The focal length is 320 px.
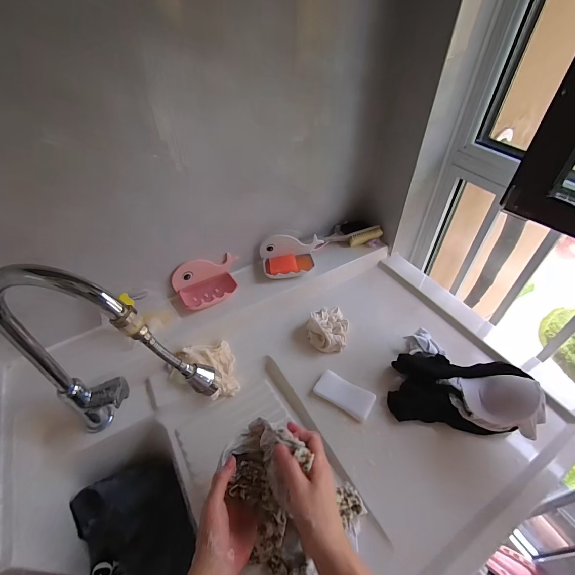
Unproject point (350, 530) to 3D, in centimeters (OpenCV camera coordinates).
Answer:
(9.2, 35.3, 46.6)

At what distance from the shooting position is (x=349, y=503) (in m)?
0.439

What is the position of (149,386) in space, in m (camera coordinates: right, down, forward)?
(-0.280, 0.201, 0.651)

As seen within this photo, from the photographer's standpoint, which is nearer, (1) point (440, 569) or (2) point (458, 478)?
(1) point (440, 569)

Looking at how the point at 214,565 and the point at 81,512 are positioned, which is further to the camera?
the point at 81,512

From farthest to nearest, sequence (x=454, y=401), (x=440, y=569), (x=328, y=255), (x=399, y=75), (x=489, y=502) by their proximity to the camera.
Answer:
(x=328, y=255), (x=399, y=75), (x=454, y=401), (x=489, y=502), (x=440, y=569)

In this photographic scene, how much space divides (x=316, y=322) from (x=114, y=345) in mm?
407

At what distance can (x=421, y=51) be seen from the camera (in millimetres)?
593

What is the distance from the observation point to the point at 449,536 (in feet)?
1.528

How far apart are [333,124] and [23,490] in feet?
2.946

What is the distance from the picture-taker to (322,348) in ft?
2.215

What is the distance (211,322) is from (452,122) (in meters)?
0.681

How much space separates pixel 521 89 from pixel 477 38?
32.5 centimetres

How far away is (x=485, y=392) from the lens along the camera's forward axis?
1.900 feet

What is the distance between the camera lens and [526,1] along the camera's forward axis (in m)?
0.535

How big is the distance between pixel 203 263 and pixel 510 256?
0.956m

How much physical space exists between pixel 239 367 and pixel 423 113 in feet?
2.142

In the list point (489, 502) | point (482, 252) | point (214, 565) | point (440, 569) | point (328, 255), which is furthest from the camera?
point (482, 252)

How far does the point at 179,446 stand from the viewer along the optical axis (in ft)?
1.941

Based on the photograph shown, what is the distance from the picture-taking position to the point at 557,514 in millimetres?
1048

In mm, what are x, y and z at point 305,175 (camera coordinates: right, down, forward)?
(45, -272, 780)

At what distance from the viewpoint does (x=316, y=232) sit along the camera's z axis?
862 millimetres
